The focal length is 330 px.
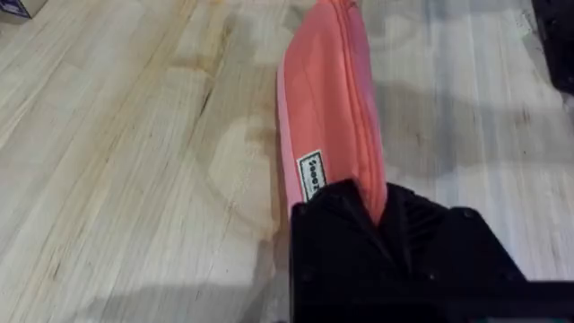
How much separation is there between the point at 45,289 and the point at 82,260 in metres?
0.027

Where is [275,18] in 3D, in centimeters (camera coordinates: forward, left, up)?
(36.8, 1.0, 16.5)

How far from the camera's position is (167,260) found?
0.793ft

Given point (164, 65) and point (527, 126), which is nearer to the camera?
point (164, 65)

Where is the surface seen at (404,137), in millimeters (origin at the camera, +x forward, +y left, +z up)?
(325, -119, 27)

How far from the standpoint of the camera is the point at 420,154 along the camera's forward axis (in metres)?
0.319

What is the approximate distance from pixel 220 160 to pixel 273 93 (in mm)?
89

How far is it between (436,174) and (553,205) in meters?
0.121

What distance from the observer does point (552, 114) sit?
37.2cm

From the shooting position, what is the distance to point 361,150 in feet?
0.619

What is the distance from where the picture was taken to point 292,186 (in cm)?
22.4

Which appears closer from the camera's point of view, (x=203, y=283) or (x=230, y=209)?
(x=203, y=283)

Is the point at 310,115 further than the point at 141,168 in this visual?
No

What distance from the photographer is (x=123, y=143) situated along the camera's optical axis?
0.906 ft

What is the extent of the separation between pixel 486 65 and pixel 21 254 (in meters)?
0.489

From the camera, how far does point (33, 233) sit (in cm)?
23.5

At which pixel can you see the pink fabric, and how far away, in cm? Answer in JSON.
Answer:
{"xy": [327, 117], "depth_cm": 21.3}

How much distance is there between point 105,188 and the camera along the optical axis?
25.7 cm
